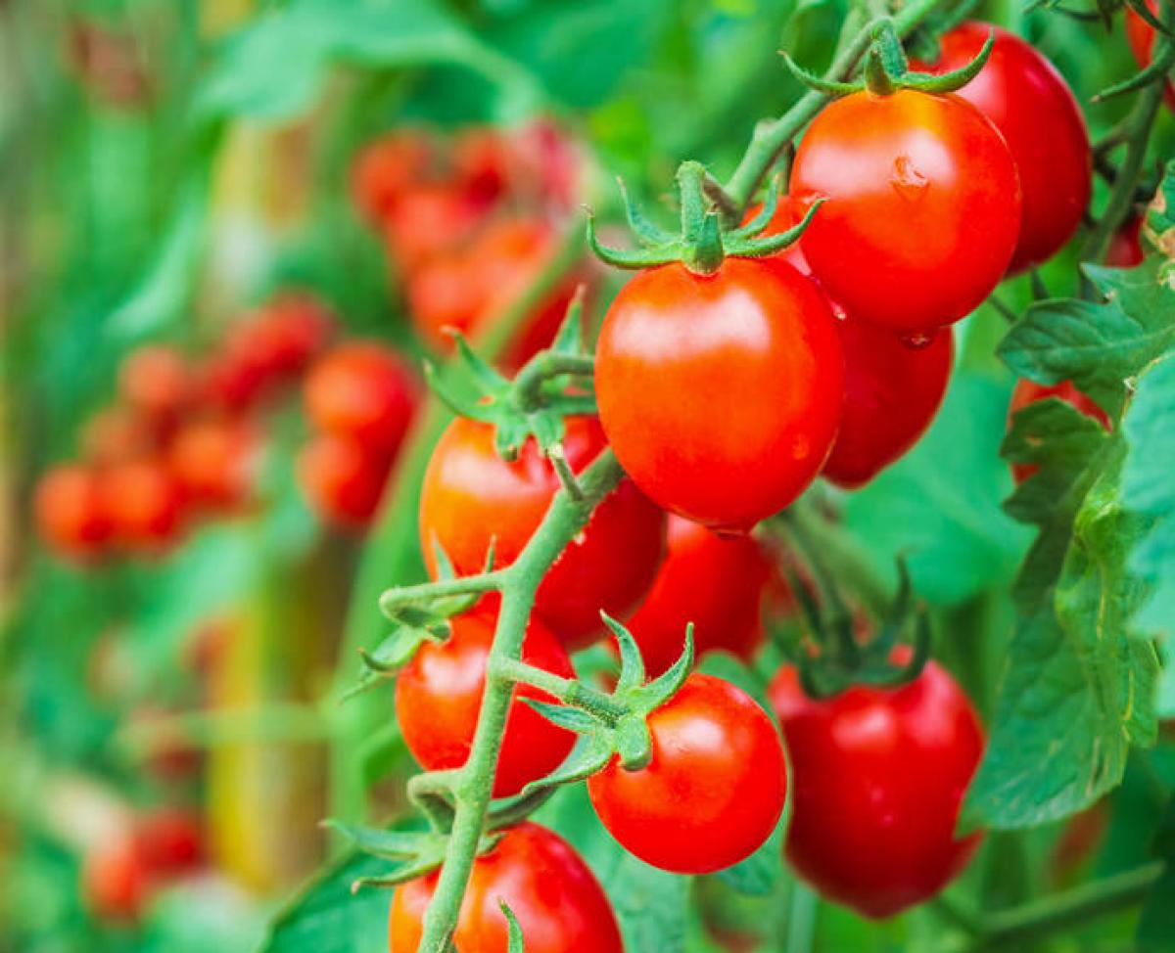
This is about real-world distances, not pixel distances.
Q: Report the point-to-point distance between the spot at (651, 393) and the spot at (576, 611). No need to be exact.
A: 2 inches
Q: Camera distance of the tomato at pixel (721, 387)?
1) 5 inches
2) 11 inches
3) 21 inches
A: 2
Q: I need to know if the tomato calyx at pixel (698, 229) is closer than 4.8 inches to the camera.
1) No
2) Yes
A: 1
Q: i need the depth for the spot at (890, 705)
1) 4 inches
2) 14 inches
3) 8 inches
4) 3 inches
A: 2
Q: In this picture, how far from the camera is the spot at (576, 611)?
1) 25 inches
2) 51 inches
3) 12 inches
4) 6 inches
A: 3
